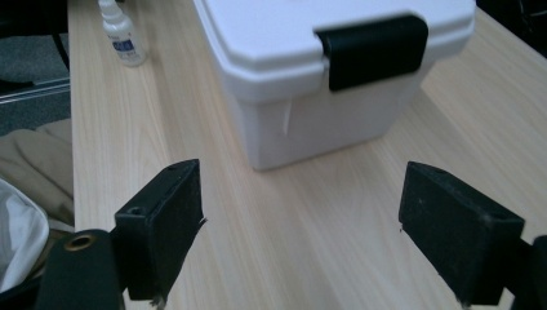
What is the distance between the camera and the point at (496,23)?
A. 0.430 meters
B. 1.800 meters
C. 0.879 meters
A
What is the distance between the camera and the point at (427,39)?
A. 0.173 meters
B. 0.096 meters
A
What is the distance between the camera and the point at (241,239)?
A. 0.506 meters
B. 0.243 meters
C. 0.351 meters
B
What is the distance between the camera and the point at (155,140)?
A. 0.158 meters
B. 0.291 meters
B
